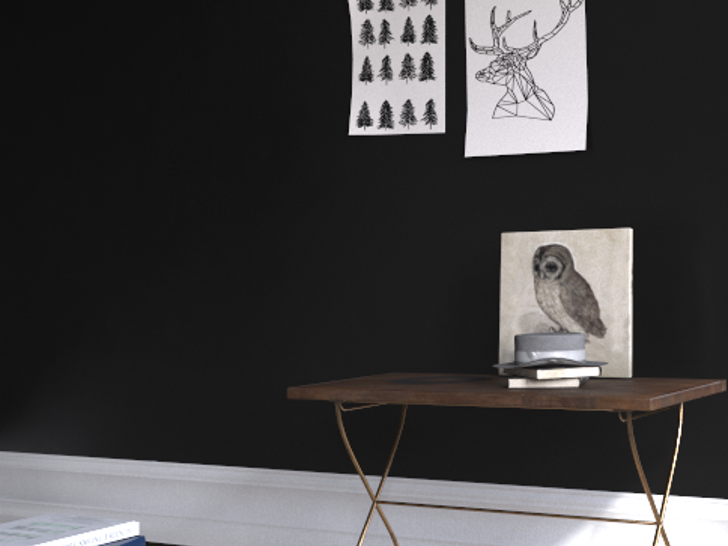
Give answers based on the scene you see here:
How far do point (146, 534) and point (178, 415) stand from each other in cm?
47

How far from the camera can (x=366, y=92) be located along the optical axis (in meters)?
4.77

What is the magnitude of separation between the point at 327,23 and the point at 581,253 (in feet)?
4.83

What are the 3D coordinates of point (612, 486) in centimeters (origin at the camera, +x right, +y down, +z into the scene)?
(79, 68, 424)

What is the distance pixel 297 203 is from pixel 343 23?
685 millimetres

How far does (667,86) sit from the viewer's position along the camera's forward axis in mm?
4112

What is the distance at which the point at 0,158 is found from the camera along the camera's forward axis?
19.3ft

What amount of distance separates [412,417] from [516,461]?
0.43 metres

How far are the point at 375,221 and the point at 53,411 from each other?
1.77m

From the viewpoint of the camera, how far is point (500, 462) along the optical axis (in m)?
4.48

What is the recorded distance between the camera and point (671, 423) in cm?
413

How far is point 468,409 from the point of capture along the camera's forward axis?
179 inches

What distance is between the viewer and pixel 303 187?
4.94 metres

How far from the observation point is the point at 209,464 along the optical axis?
5.21 m

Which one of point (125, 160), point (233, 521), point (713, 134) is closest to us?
point (713, 134)

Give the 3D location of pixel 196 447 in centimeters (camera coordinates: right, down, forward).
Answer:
(-63, 66, 525)

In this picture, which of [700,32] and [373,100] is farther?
[373,100]

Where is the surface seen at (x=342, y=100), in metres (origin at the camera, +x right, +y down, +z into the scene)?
(-0.08, -0.63, 4.84)

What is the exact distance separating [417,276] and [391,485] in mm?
734

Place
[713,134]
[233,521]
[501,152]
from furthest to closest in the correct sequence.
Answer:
1. [233,521]
2. [501,152]
3. [713,134]

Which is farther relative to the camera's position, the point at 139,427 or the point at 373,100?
the point at 139,427

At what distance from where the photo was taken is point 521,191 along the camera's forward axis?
174 inches
